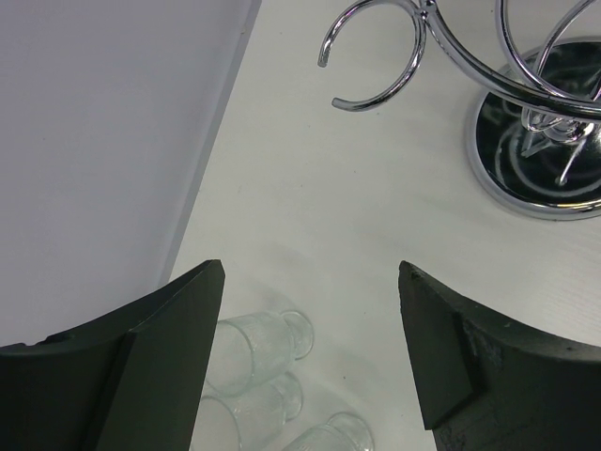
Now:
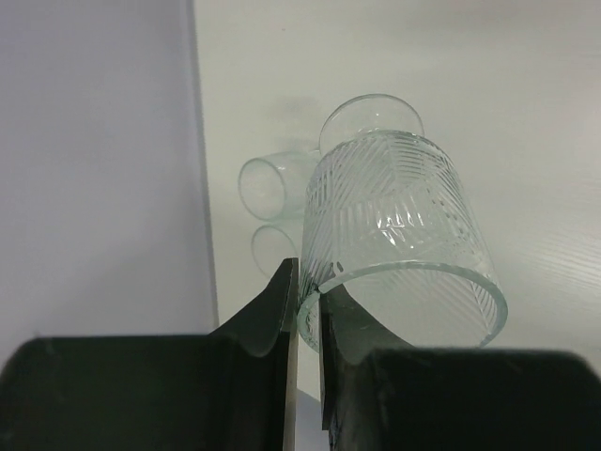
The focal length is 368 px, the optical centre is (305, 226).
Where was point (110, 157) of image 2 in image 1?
[68, 239]
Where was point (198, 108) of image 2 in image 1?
[186, 213]
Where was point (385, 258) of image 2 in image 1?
moved
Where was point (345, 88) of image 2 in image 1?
[345, 267]
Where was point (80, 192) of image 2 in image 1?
[14, 270]
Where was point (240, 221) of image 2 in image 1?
hidden
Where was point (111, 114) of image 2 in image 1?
[90, 196]
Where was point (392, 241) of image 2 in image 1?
out of view
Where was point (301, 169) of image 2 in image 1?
[277, 344]
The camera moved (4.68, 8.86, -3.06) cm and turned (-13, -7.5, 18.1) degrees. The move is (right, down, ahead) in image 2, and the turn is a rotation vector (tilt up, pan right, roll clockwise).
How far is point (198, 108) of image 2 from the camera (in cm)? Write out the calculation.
In image 1: (186, 213)
Lens distortion: small
With the camera's turn undone = (186, 213) rotated by (13, 7.5, -18.1) degrees = (223, 161)
Shift in y = 161 − 108 = 53 px
Pixels from centre = 161 − 226 = -65 px
Depth = (focal length × move down − pixels from centre × move ahead) ÷ shift = (368 × 8.86 − (-65) × (-3.06)) ÷ 53 = (3260.48 − 198.9) ÷ 53 = 3061.58 ÷ 53 = 57.8 cm
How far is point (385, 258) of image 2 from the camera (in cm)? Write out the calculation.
In image 1: it moved, so can't triangulate
Depth ≈ 10.5 cm
